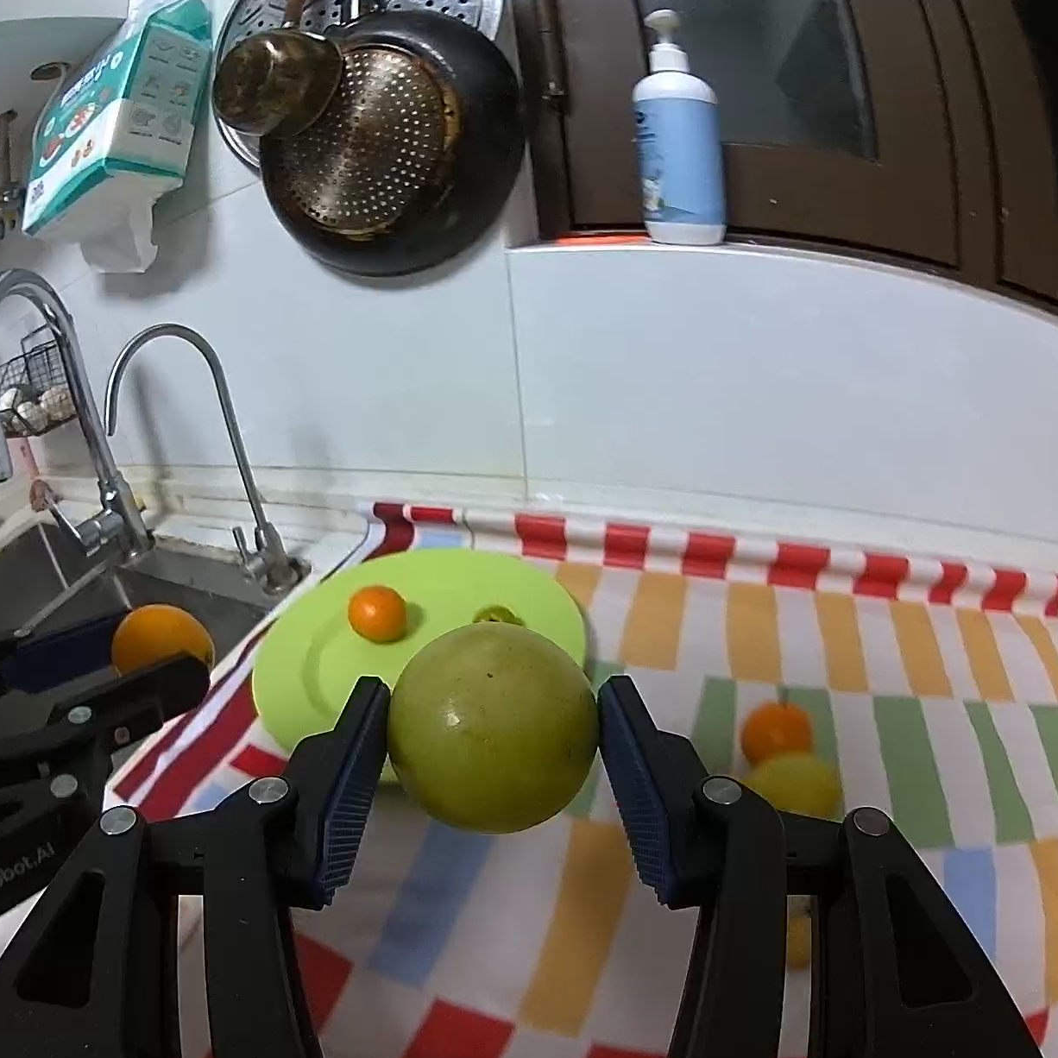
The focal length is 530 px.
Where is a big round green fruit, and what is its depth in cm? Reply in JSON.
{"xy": [493, 713], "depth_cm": 9.9}
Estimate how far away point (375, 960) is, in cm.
17.5
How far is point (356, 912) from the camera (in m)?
0.196
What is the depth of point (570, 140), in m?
0.332
